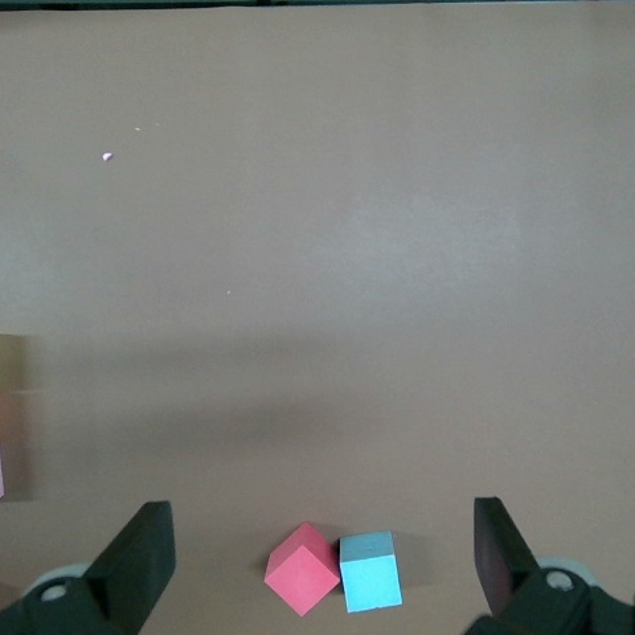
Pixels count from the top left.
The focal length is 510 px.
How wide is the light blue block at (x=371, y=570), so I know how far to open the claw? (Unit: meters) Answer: 0.061 m
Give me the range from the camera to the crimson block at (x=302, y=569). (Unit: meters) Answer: 0.553 m
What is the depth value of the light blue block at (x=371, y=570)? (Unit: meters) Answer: 0.561 m
